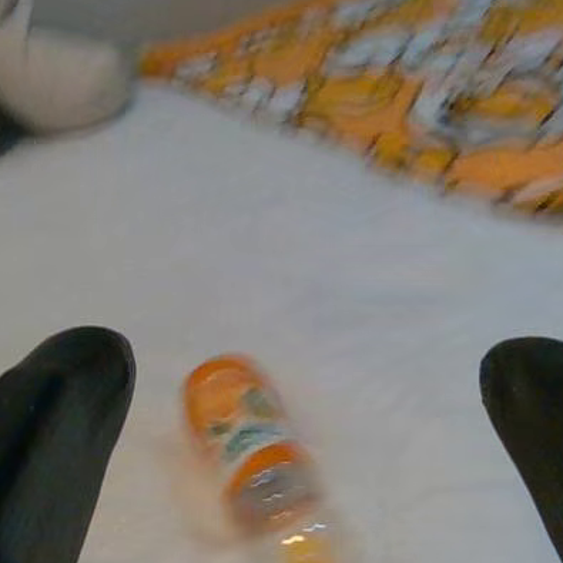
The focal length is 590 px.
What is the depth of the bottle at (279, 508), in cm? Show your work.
True size ≈ 5.0 cm
Edges: (239, 528), (319, 489)
Apparent size = √((319 − 239)² + (528 − 489)²) = 89 px
Distance from the camera = focal length × true size ÷ apparent size = 590 × 5.0 ÷ 89 = 33.1 cm
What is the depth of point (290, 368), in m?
0.422
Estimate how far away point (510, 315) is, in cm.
41.5
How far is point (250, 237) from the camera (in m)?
0.577
